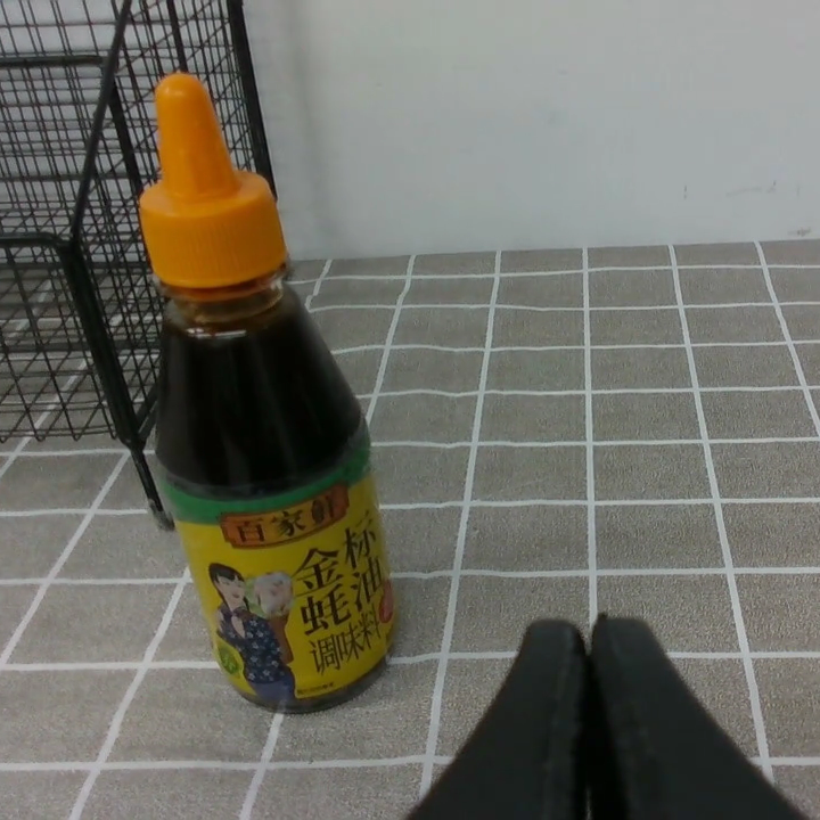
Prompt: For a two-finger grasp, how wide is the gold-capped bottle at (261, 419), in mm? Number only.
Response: 48

